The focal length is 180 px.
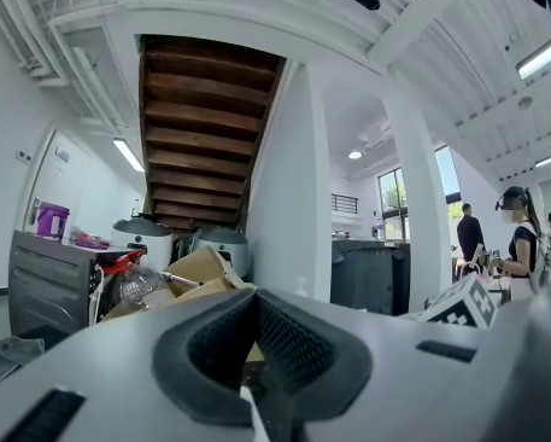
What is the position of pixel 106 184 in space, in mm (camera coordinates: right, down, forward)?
(-2967, -598, 2384)

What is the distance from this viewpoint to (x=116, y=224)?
113.1cm

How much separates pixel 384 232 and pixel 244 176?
16.839ft

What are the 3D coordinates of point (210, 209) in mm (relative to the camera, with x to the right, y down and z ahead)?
(-895, -151, 2396)

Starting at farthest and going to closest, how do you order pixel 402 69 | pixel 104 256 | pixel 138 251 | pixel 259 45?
pixel 402 69 → pixel 259 45 → pixel 138 251 → pixel 104 256

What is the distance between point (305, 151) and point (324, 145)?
0.131m

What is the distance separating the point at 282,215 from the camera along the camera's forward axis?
1.356 metres

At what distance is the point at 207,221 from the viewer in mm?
2449

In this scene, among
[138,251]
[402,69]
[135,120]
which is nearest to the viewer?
[138,251]

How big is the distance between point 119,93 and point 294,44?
190.0 centimetres

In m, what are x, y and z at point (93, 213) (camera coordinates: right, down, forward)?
(-2.977, -0.061, 2.153)

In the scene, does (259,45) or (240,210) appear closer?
(259,45)

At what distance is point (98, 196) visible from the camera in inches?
87.02

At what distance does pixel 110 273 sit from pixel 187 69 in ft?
5.305

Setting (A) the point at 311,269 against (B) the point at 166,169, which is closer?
(A) the point at 311,269

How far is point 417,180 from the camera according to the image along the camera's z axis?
115.4cm

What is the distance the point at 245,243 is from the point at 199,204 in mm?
1013

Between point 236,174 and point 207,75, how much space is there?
1.049 m

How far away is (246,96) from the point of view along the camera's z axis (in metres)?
1.380

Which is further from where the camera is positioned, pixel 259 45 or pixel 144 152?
pixel 144 152

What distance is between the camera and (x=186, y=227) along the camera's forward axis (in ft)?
7.730

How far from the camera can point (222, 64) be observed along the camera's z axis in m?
1.122

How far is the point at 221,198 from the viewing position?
7.489ft
